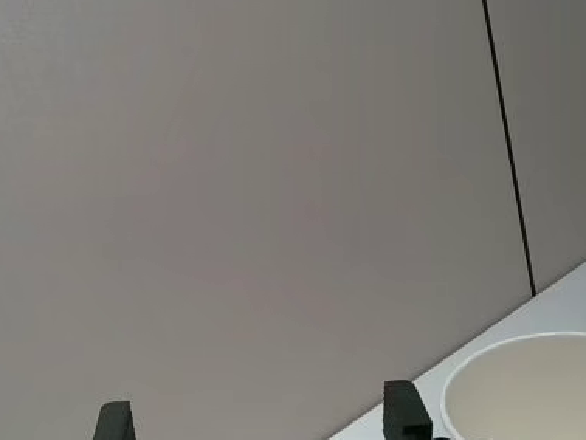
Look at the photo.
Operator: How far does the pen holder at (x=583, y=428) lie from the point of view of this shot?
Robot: Close to 27.2 cm.
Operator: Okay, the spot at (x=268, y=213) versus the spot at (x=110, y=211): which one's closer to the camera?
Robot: The spot at (x=110, y=211) is closer.
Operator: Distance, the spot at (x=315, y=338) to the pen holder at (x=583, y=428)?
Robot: I'd say 16.7 cm.
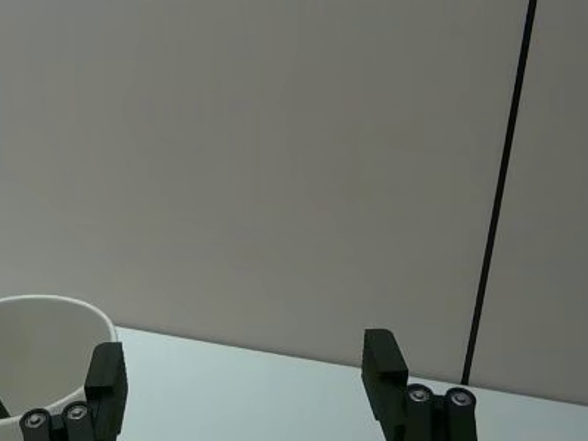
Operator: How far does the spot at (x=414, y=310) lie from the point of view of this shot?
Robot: Close to 40.4 cm.
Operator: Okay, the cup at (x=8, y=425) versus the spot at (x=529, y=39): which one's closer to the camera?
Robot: The cup at (x=8, y=425) is closer.
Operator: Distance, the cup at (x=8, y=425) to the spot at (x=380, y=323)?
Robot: I'd say 26.4 cm.
